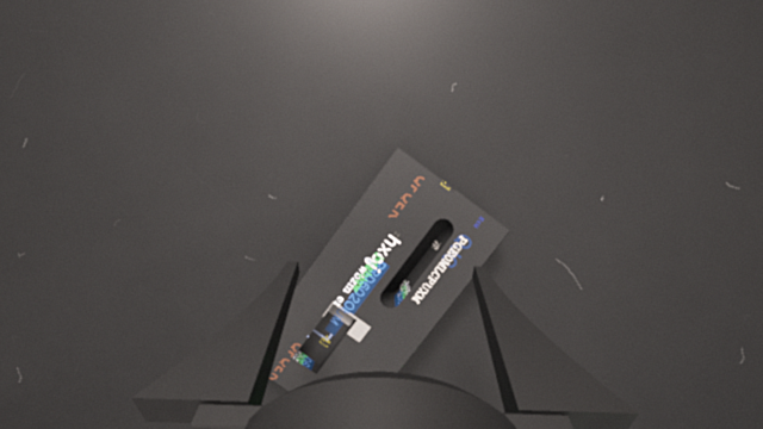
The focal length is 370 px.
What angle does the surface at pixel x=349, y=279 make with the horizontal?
0 deg
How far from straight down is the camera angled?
7 deg
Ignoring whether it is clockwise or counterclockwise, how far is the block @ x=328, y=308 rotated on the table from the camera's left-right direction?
54 deg
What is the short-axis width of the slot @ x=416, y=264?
11 millimetres
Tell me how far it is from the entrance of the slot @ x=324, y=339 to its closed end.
9 millimetres
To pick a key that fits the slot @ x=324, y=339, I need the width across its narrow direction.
15 millimetres
